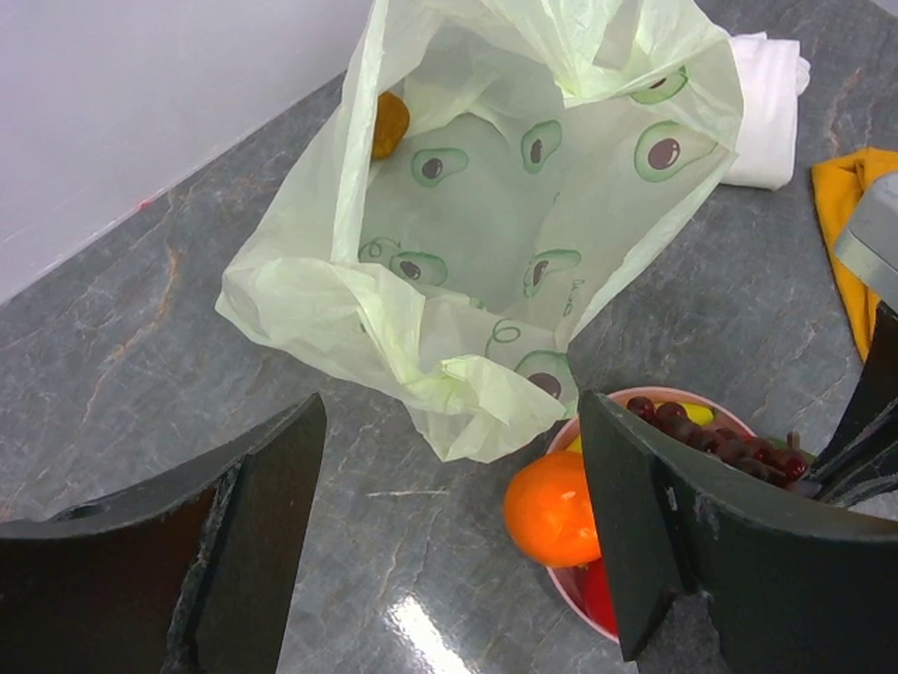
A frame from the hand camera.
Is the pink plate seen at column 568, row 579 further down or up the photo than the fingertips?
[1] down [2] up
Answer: 1
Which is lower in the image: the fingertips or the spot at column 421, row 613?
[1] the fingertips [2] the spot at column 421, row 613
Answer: 2
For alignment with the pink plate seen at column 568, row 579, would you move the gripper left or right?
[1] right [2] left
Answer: 1
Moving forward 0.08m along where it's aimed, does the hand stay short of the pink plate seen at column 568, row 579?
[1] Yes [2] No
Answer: 2
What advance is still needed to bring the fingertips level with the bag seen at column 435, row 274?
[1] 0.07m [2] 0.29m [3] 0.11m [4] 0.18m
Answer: 2
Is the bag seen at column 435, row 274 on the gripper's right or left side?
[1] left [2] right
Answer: 1
